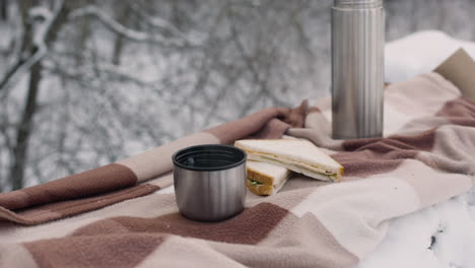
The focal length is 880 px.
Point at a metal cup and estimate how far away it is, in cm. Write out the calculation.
Location: (209, 182)
Edge pixels: (209, 220), (210, 144)
Apparent size = √((210 - 209)² + (220 - 144)²) = 76 px
True size ≈ 7.9 cm
Distance from the camera = focal length × true size / apparent size = 880 × 7.9 / 76 = 91.5 cm
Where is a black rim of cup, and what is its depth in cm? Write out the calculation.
Location: (209, 157)
Edge pixels: (172, 158), (245, 156)
Apparent size = √((245 - 172)² + (158 - 156)²) = 73 px
True size ≈ 7.9 cm
Distance from the camera = focal length × true size / apparent size = 880 × 7.9 / 73 = 95.2 cm
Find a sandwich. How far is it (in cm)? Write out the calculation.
Location: (293, 156)
Edge pixels: (235, 141), (342, 171)
Apparent size = √((342 - 235)² + (171 - 141)²) = 111 px
True size ≈ 12.8 cm
Distance from the camera = focal length × true size / apparent size = 880 × 12.8 / 111 = 101.5 cm
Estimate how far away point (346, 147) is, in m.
1.134
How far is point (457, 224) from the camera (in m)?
0.976
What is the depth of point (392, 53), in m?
1.471
